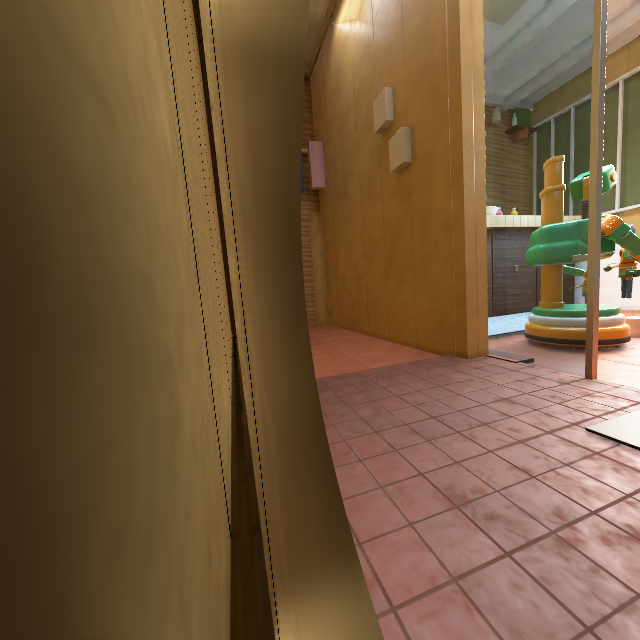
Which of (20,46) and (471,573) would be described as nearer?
(20,46)

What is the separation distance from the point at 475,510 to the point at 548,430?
366 mm

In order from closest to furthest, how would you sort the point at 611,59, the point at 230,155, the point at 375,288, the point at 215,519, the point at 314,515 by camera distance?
the point at 314,515 < the point at 230,155 < the point at 215,519 < the point at 375,288 < the point at 611,59

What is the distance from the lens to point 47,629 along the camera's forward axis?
5.9 cm

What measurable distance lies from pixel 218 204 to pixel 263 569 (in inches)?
120.02

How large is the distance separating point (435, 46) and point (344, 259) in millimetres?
1479

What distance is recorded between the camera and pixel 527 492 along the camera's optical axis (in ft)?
1.574

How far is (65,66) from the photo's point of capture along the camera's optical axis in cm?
9.3

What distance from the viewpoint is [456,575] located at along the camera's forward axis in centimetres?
35.4

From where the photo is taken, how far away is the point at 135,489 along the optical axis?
110 mm

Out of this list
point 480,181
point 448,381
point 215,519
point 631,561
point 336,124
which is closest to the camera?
point 215,519

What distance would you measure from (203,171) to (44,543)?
108.3cm

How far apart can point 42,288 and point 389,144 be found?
191.1 centimetres

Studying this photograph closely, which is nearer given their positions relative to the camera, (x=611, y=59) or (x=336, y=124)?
(x=336, y=124)

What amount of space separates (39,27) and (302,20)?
126mm

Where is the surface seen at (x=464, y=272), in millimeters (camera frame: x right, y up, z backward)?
(663, 218, -1259)

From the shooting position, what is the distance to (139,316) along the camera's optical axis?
0.452 feet

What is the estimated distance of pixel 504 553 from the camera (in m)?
0.378

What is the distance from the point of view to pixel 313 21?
2366 millimetres

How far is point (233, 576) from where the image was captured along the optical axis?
394mm

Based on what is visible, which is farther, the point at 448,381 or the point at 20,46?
the point at 448,381

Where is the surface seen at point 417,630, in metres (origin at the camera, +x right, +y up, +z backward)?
(0.107, -0.341, -0.302)

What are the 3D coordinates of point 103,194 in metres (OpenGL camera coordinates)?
(-0.088, 0.051, -0.112)
